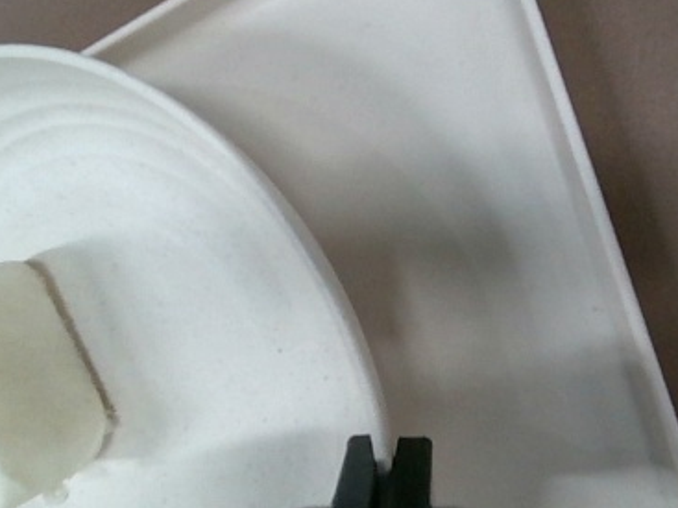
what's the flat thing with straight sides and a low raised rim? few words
a white tray
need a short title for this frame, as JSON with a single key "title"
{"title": "Pale item on a round white dish over a white tray"}
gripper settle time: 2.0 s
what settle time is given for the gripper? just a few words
2.0 s
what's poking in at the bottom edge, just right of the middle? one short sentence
Those are the black fingertips of the gripper.
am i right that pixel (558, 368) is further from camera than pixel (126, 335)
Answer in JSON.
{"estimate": false}
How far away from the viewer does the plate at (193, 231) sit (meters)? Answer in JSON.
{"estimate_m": 0.178}
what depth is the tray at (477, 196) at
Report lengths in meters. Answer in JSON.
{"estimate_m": 0.167}
